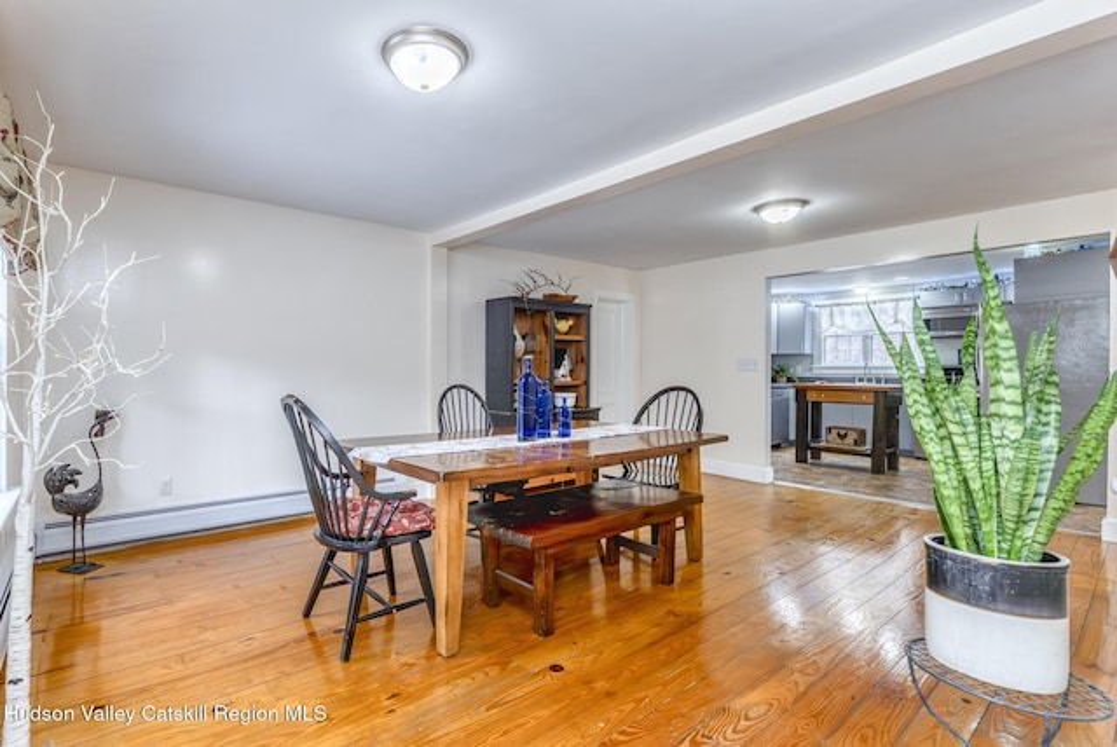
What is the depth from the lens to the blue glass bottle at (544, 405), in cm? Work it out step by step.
Edge pixels: (544, 379), (543, 438)
True size across the line of sight ≈ 30.5 cm
Size in pixels = √((544 - 543)² + (438 - 379)²) = 59 px
Focal length ≈ 570 px
Depth = focal length × true size / size in pixels = 570 × 30.5 / 59 = 294.7 cm
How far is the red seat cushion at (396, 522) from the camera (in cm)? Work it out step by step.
Edge pixels: (346, 516), (434, 516)
True size across the line of sight ≈ 34.6 cm
Size in pixels = 434 - 346 = 88 px
Depth = focal length × true size / size in pixels = 570 × 34.6 / 88 = 224.1 cm
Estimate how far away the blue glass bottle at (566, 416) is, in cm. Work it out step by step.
Edge pixels: (565, 395), (565, 438)
True size across the line of sight ≈ 22.6 cm
Size in pixels = 438 - 395 = 43 px
Depth = focal length × true size / size in pixels = 570 × 22.6 / 43 = 299.6 cm
